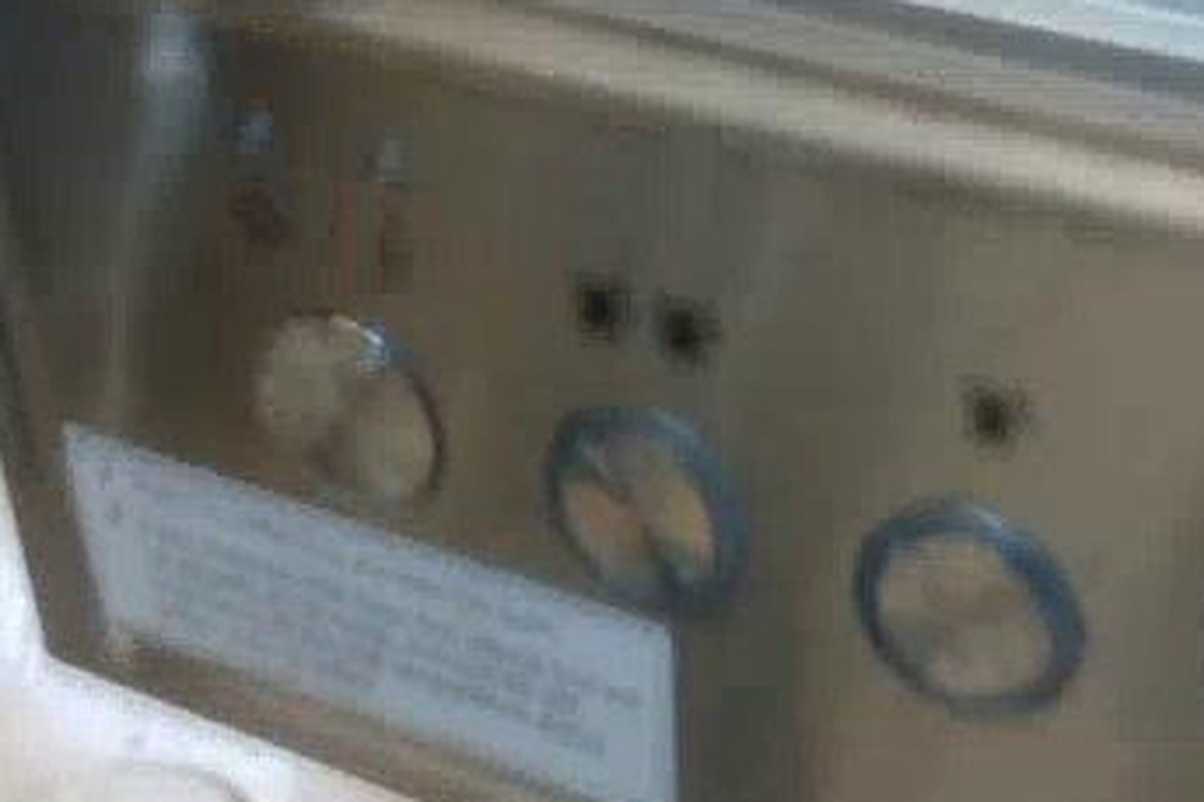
[INFO] the round button at x=344, y=404 measured width (mm): 19
